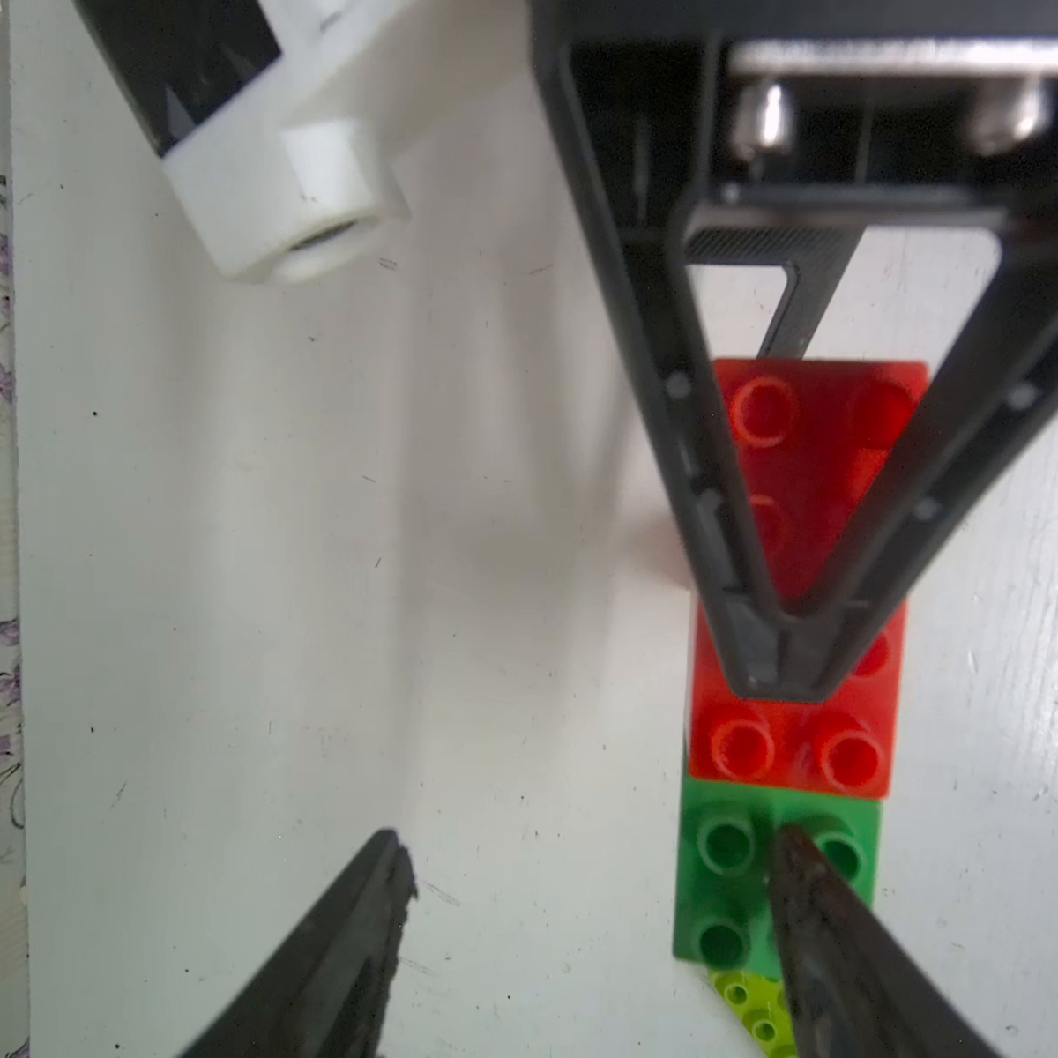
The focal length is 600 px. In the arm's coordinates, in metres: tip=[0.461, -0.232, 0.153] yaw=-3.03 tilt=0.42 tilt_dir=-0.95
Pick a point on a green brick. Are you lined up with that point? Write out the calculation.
Green brick: at (734, 817)
Spot straight below the gripper: (672, 618)
Error right in the picture ≈ 0.022 m
Error up in the picture ≈ 0.007 m, ignoring height (the point only appears below the landing spot because of the viewpoint)
Picture right, in the arm's axes = (cos(yaw), sin(yaw)) = (cos(-3.03), sin(-3.03)) = (-0.994, -0.111)
Picture up, in the arm's axes = (-sin(yaw), cos(yaw)) = (0.111, -0.994)
Move = error right × picture right + error up × picture up = 0.022 × (-0.994, -0.111) + 0.007 × (0.111, -0.994) = (-0.021, -0.009) m
New position = tip + move = (0.461, -0.232) + (-0.021, -0.009) = (0.440, -0.241) m
Length of the move = √((-0.021)² + (-0.009)²) = 0.023 m
Lined up (within 0.02 m)? 0.023 ≥ 0.02, so no
